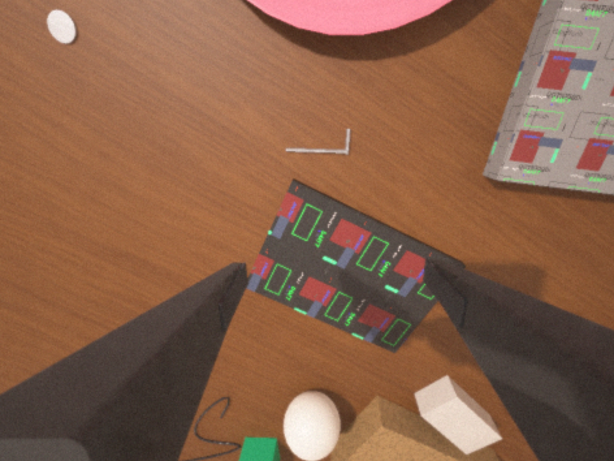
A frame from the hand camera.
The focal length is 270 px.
Find the depth of the cube at (259,459). [centimeters] Answer in JSON.
Answer: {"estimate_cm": 36.9}
Find the depth of the hex key at (324,150). [centimeters] Answer in JSON.
Answer: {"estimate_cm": 23.4}
Find the depth of point (154,106). [centimeters] Answer in JSON.
Answer: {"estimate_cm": 23.7}
Find the depth of the block at (457,416). [centimeters] Answer in JSON.
Answer: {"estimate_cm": 30.6}
Find the depth of the coin at (61,26). [centimeters] Answer in JSON.
Answer: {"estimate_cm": 21.9}
Find the depth of the ball at (311,426). [centimeters] Answer in JSON.
Answer: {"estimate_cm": 29.5}
